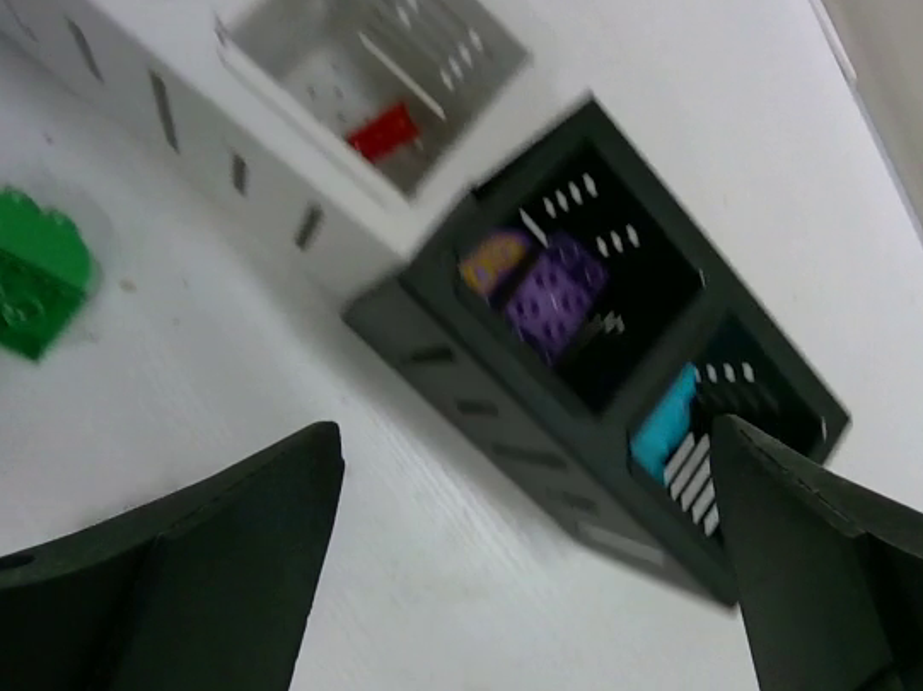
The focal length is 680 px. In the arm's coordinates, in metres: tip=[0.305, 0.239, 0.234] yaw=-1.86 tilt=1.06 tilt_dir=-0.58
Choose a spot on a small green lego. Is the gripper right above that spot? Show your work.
Small green lego: at (46, 265)
Where the gripper would land: (348, 431)
Error right in the image ~ -0.122 m
Error up in the image ~ 0.066 m
Image right, in the arm's axes = (cos(yaw), sin(yaw)) = (cos(-1.86), sin(-1.86)) = (-0.285, -0.958)
Image up, in the arm's axes = (-sin(yaw), cos(yaw)) = (0.958, -0.285)
Move = error right * image right + error up * image up = -0.122 * (-0.285, -0.958) + 0.066 * (0.958, -0.285) = (0.098, 0.098) m
Goal = tip + move = (0.305, 0.239) + (0.098, 0.098) = (0.403, 0.337) m
Distance to move = sqrt(0.098**2 + 0.098**2) = 0.139 m
Lined up (within 0.02 m)? 0.139 >= 0.02, so no
